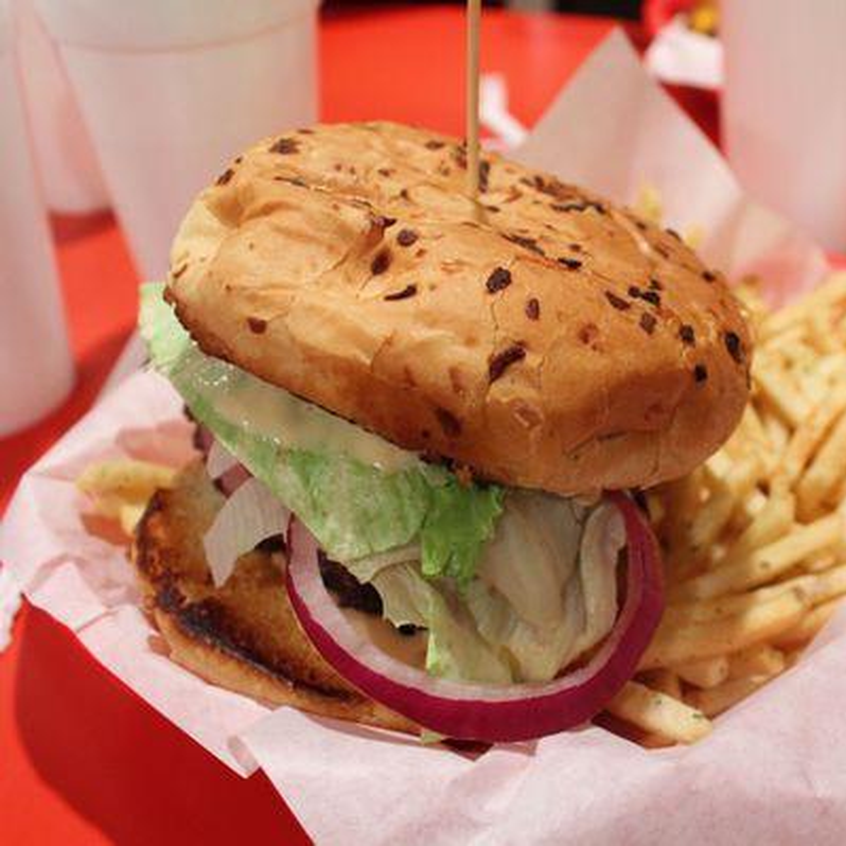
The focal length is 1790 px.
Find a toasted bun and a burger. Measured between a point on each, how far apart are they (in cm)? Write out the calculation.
Toasted bun: pixel (465, 310), depth ≈ 34.7 cm
Burger: pixel (427, 433), depth ≈ 34.8 cm
Difference in the image plane ≈ 2.5 cm
Depth difference = 34.8 − 34.7 = 0.1 cm
Distance = √(difference in the image plane² + depth difference²) = √(2.5² + 0.1²) = 2.5 cm
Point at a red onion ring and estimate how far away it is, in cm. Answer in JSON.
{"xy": [486, 698], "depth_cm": 36.4}
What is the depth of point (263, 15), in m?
0.49
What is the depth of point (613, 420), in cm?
36.1
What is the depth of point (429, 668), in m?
0.36
